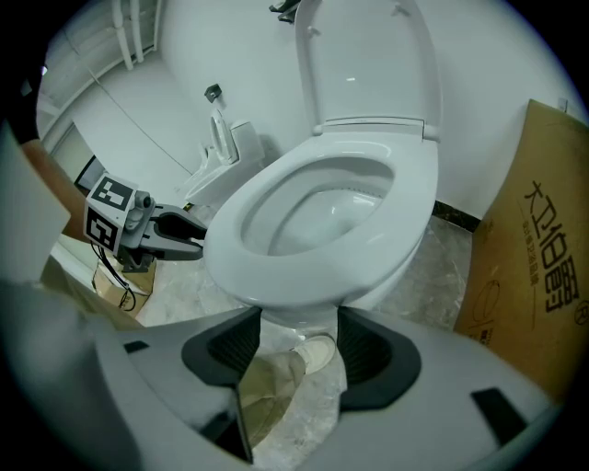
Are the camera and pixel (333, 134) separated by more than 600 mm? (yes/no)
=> no
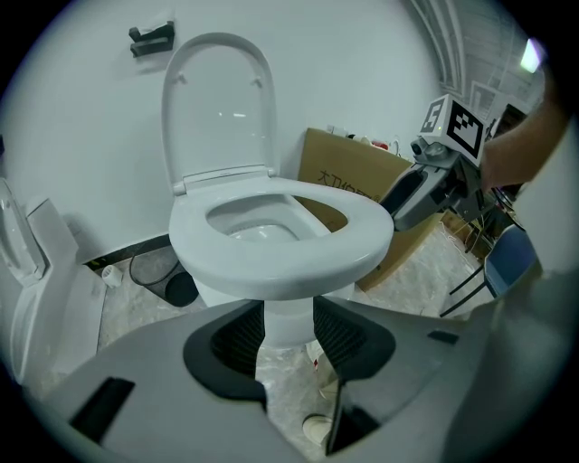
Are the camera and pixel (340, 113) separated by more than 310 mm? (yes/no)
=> yes
